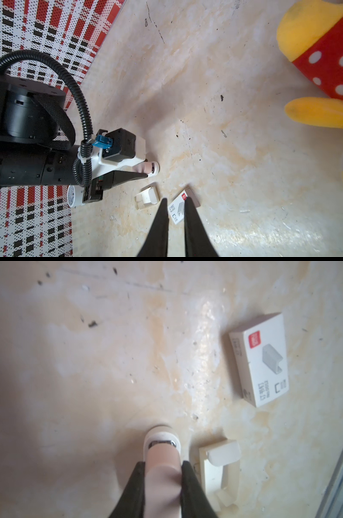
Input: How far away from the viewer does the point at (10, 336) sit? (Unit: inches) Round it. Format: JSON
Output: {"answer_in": 3}
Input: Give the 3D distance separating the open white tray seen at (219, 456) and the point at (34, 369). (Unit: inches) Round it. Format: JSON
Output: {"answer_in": 5}
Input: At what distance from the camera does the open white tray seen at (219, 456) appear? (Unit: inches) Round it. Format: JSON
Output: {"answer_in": 5}
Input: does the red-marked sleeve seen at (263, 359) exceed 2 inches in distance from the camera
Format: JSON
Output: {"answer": true}
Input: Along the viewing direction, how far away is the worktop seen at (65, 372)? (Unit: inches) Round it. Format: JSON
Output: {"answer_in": 3}
